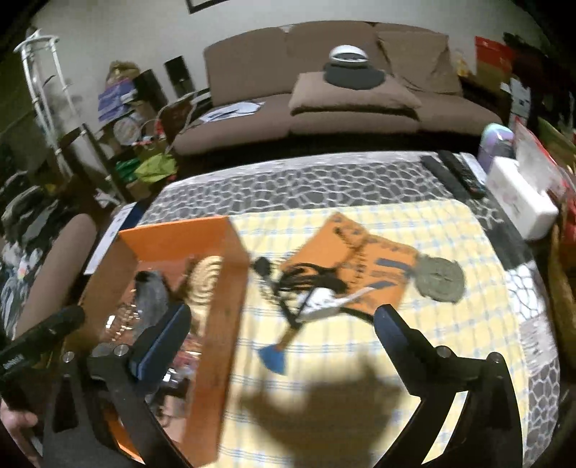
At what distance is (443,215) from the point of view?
1.041 feet

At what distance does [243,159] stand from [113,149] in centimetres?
124.1

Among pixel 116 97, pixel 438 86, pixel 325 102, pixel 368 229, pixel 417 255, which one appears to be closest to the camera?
pixel 417 255

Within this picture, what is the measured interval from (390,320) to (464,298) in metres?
0.241

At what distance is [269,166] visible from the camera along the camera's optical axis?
0.529 m

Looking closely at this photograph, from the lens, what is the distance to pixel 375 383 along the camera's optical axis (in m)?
0.189

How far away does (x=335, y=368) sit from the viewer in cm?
21.2

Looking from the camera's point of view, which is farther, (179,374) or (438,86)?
(438,86)

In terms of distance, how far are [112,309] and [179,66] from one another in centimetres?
170.6

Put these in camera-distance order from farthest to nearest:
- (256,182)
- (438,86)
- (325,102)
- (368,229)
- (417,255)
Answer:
(438,86), (325,102), (256,182), (368,229), (417,255)

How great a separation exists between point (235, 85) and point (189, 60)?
20.46 inches

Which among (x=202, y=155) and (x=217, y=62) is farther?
(x=217, y=62)

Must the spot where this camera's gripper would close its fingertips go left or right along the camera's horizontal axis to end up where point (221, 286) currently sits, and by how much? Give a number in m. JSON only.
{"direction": "left", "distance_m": 0.065}

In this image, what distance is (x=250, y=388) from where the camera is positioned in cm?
21.1

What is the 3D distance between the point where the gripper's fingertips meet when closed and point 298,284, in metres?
0.126

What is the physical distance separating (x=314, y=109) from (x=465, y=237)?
77.5 centimetres

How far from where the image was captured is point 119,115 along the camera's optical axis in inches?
44.08

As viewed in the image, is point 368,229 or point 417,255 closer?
point 417,255

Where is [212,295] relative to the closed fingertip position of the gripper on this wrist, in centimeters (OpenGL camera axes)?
(-6.9, -1.8, -7.2)

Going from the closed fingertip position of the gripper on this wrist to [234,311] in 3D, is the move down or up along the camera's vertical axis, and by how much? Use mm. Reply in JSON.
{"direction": "down", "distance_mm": 50}

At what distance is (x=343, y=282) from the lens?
0.788 ft

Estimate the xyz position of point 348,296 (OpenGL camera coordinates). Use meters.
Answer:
(0.074, -0.064, -0.237)

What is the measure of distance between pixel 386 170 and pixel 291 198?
0.224 m

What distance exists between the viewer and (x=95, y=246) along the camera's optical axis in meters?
0.701

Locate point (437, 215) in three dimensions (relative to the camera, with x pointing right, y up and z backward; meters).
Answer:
(0.271, 0.041, -0.320)

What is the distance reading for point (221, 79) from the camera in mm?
1200

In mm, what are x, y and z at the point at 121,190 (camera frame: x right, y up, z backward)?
(-994, 295, -1076)
